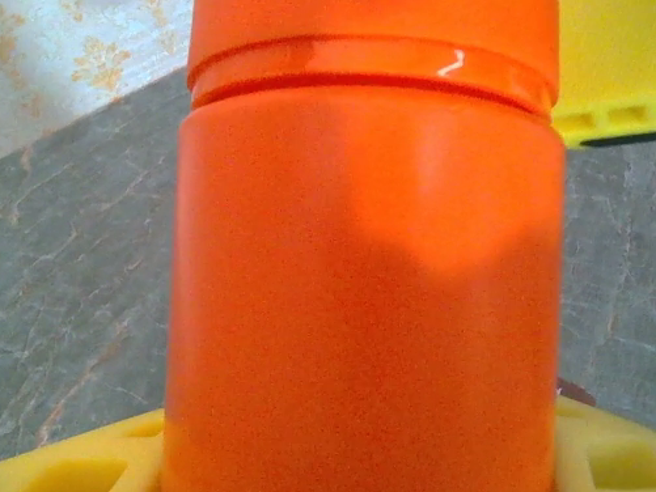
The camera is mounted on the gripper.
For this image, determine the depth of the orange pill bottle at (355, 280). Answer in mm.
55
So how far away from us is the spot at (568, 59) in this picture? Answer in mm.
111
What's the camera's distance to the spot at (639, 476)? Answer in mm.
66
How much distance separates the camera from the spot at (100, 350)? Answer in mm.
329
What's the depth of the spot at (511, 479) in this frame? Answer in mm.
60
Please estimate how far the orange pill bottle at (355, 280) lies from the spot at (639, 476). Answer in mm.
48
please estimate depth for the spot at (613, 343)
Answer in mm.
303
